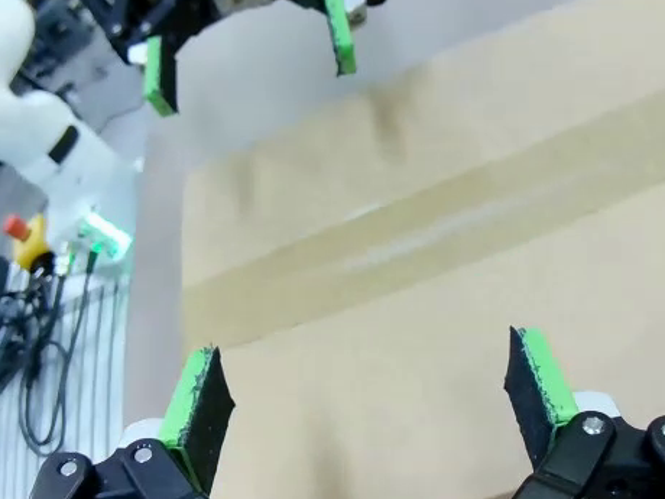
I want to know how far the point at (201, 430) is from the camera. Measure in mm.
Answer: 118 mm
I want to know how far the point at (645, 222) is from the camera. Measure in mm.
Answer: 183 mm
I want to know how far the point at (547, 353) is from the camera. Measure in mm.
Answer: 120 mm
